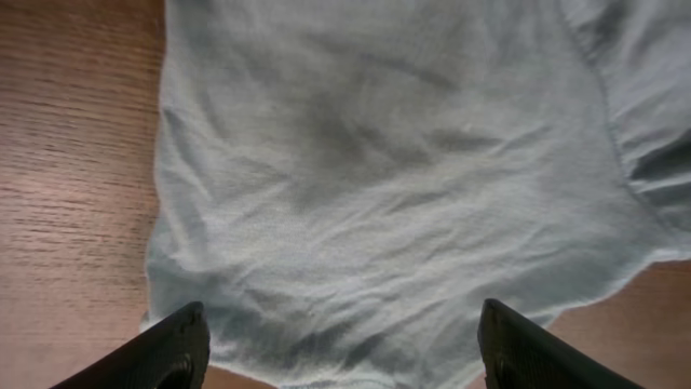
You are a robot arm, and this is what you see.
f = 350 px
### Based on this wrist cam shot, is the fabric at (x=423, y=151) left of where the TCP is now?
No

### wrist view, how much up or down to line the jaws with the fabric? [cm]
3 up

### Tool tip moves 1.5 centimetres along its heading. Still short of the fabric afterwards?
Yes

